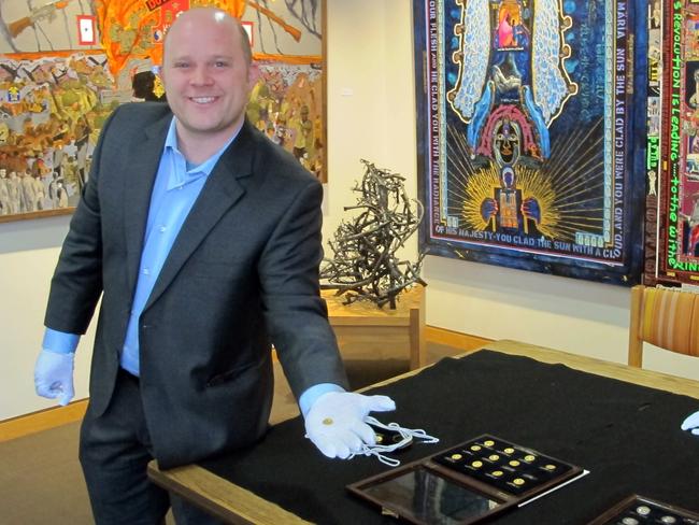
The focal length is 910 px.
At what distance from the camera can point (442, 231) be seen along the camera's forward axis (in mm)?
4680

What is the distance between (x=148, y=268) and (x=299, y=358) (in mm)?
386

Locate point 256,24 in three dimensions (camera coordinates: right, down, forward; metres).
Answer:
(-0.44, -1.11, 4.23)

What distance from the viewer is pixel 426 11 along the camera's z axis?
14.9 feet

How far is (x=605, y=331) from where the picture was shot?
13.5ft

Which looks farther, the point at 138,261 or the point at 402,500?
the point at 138,261

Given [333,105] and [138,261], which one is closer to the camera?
[138,261]

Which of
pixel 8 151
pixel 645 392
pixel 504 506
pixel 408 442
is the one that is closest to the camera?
pixel 504 506

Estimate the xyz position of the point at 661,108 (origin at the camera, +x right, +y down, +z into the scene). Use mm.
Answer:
(1264, -625, 3664)

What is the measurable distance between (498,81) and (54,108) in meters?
2.01

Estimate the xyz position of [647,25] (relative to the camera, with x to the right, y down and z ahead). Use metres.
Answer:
(1.21, -0.96, 3.67)

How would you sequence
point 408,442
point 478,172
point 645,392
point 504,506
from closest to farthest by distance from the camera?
point 504,506 < point 408,442 < point 645,392 < point 478,172

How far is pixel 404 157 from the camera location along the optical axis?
4.89 meters

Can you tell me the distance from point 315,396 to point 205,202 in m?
0.44

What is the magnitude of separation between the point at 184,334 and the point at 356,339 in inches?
124

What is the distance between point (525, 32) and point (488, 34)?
204 millimetres

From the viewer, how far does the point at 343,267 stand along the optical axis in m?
4.22

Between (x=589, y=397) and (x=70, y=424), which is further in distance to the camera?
(x=70, y=424)

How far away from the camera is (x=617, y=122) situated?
3.83 meters

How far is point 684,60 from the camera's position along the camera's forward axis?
356 centimetres

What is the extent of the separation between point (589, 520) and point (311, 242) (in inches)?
29.6

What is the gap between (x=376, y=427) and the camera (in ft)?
5.76

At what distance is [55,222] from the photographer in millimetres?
3734
